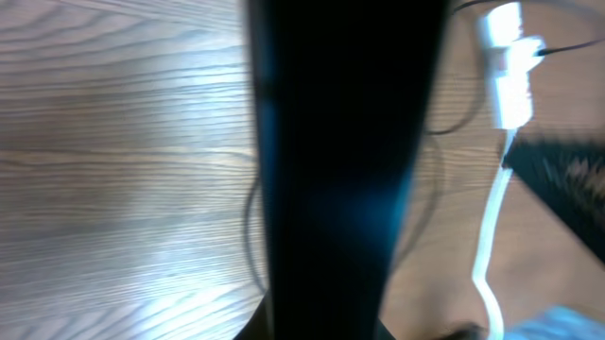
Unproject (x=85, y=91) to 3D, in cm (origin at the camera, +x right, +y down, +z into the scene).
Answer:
(-19.4, -7.1, 27.0)

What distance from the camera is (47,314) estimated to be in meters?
0.285

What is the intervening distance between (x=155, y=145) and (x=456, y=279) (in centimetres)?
56.9

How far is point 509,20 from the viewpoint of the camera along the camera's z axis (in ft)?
1.583

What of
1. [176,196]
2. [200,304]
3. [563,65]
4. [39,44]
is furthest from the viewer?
[563,65]

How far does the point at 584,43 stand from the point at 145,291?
0.943m

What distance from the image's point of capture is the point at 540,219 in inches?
27.55

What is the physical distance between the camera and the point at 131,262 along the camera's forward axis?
31.2 cm

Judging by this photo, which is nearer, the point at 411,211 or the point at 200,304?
the point at 200,304

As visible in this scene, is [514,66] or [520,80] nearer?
[514,66]

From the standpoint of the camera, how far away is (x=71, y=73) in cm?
26.4

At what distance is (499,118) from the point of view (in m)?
0.554

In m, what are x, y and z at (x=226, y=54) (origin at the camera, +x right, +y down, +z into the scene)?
(-0.081, -0.122, 0.321)

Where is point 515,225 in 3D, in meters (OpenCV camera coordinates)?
(0.454, 0.117, 0.652)

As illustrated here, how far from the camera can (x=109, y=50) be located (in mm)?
274

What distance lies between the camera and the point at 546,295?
77.9 cm

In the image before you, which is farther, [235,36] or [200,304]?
[200,304]

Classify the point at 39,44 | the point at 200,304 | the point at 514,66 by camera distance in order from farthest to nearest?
the point at 514,66, the point at 200,304, the point at 39,44

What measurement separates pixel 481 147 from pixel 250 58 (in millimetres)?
446

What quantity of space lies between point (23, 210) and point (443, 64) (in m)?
0.541

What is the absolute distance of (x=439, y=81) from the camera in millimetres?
473

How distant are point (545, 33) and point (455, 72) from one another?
0.272m

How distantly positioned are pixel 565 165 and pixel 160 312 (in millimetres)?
376
